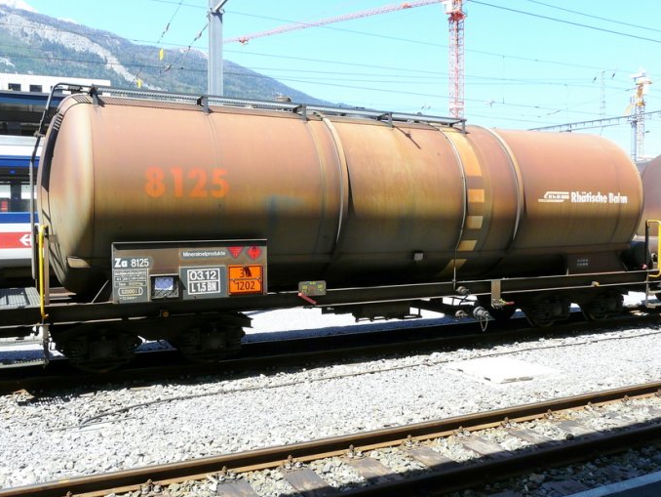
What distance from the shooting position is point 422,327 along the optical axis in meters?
11.8

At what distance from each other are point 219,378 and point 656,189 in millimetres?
11400

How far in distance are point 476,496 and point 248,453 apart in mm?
1983

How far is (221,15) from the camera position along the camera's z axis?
46.3 feet

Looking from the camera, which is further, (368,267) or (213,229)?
(368,267)

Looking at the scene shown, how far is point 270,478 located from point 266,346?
4953 millimetres

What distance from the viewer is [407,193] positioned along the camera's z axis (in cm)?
915

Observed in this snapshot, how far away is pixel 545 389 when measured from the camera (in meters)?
8.03

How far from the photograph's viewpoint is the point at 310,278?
9.23 m

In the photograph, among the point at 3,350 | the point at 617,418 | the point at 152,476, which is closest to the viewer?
the point at 152,476

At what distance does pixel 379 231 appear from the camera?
907cm

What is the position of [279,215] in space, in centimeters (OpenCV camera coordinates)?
(-70, -45, 824)

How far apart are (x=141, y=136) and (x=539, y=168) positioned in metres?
6.78

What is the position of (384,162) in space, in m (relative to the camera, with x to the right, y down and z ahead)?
(0.81, -1.29, 9.07)

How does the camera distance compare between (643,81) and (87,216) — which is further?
(643,81)

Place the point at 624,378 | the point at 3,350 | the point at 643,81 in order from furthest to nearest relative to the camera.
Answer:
the point at 643,81 > the point at 3,350 > the point at 624,378

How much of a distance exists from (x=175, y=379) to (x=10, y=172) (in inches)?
287

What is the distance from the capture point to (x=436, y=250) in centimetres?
972

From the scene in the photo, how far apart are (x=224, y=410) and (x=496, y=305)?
17.2ft

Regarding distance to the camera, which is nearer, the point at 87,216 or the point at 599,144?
the point at 87,216

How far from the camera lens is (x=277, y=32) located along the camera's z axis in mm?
58572

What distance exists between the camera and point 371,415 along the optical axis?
22.6 feet

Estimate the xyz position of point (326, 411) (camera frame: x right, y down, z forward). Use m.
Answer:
(-0.05, 1.88, 7.00)
